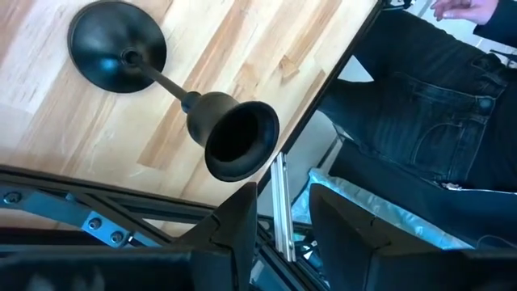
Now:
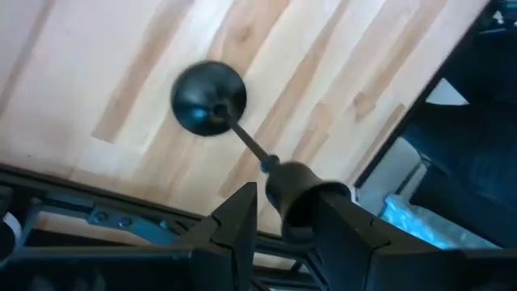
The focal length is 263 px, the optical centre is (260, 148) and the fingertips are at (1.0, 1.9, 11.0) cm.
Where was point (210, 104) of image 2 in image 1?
[121, 51]
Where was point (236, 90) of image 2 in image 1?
[152, 37]
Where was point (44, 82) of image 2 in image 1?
out of view
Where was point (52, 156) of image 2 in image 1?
out of view
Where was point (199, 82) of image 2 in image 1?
[104, 22]
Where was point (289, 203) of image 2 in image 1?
[210, 130]
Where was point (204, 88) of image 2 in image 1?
[112, 30]
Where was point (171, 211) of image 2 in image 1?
[79, 183]
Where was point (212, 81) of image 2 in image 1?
[121, 22]
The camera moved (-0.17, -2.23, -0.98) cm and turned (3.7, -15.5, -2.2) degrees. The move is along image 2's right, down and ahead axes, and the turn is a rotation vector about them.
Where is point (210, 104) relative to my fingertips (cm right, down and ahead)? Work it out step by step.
Same point in image 1: (121, 51)
Lens distortion: small
Without the rotation = (121, 51) rotated by (-3.7, 15.5, 2.2) degrees = (207, 75)
Disparity in y = 75 − 104 = -29 px
Pixels from centre = 75 − 148 = -73 px
Depth = (focal length × move down − pixels from centre × move ahead) / disparity = (263 × (-2.23) − (-73) × (-0.98)) / (-29) = (-586.49 − 71.54) / (-29) = -658.03 / (-29) = 22.7 cm
Right of the camera = (x − centre x) × depth / focal length = (210 − 260) × 22.7 / 263 = -4.3 cm
Down from the camera = (y − centre y) × depth / focal length = (104 − 148) × 22.7 / 263 = -3.8 cm
Offset = (right, down, depth) − fingertips = (-4.3, -3.8, 22.7) − (1.0, 1.9, 11.0) = (-5.3, -5.7, 11.7) cm
Between the fingers? no
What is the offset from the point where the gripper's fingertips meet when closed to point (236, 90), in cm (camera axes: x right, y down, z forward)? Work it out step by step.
Same point in image 1: (152, 37)
Lens distortion: small
Without the rotation = (152, 37) rotated by (-3.7, 15.5, 2.2) degrees = (234, 61)
Disparity in y = 61 − 90 = -29 px
Pixels from centre = 61 − 148 = -87 px
Depth = (focal length × move down − pixels from centre × move ahead) / disparity = (263 × (-2.23) − (-87) × (-0.98)) / (-29) = (-586.49 − 85.26) / (-29) = -671.75 / (-29) = 23.2 cm
Right of the camera = (x − centre x) × depth / focal length = (236 − 260) × 23.2 / 263 = -2.1 cm
Down from the camera = (y − centre y) × depth / focal length = (90 − 148) × 23.2 / 263 = -5.1 cm
Offset = (right, down, depth) − fingertips = (-2.1, -5.1, 23.2) − (1.0, 1.9, 11.0) = (-3.1, -7.0, 12.2) cm
Between the fingers? no
